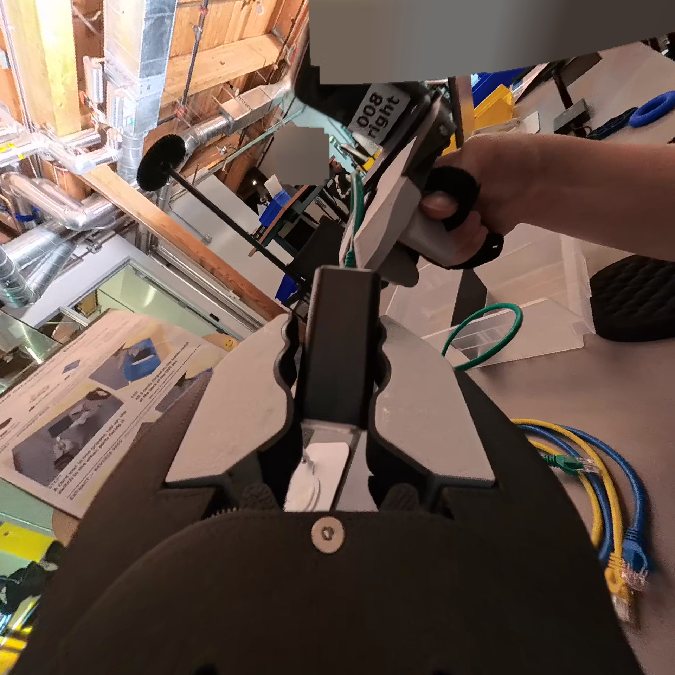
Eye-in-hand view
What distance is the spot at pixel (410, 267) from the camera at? 0.21 m
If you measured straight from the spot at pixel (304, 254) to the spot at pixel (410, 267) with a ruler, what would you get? 1.00 m
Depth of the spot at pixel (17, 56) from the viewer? 1.90 m
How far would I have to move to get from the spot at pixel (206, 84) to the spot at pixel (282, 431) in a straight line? 5.37 m
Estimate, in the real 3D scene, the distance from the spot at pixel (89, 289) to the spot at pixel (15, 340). 0.85 m
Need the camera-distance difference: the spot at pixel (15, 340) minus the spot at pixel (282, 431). 2.74 m
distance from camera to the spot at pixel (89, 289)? 3.38 m
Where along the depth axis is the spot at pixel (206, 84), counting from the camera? 3.81 m
